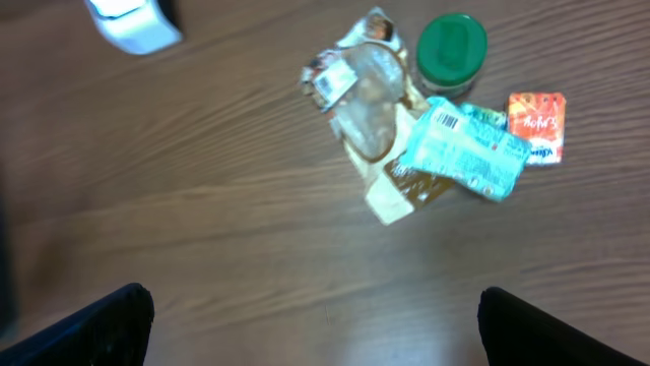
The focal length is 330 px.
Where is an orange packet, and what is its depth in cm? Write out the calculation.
Location: (535, 108)
Edge pixels: (536, 93), (536, 164)
Size in pixels = 164 - 93 = 71 px
Actual size ~ 7.6 cm
Depth = focal length * actual size / size in pixels = 330 * 7.6 / 71 = 35.3 cm
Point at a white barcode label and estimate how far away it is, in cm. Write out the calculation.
Location: (335, 80)
Edge pixels: (320, 94), (351, 69)
Size in pixels = sqrt((351 - 320)**2 + (94 - 69)**2) = 40 px
Actual size ~ 4.9 cm
Depth = focal length * actual size / size in pixels = 330 * 4.9 / 40 = 40.4 cm
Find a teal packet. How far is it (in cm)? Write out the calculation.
Location: (489, 116)
Edge pixels: (462, 104), (507, 122)
Size in pixels = sqrt((507 - 462)**2 + (122 - 104)**2) = 48 px
Actual size ~ 5.2 cm
Depth = focal length * actual size / size in pixels = 330 * 5.2 / 48 = 35.8 cm
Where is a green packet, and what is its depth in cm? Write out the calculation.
Location: (459, 147)
Edge pixels: (414, 127), (517, 177)
Size in pixels = sqrt((517 - 414)**2 + (177 - 127)**2) = 114 px
Actual size ~ 11.7 cm
Depth = focal length * actual size / size in pixels = 330 * 11.7 / 114 = 33.9 cm
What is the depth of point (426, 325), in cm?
40.1
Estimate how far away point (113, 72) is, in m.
0.54
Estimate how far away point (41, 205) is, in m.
0.58
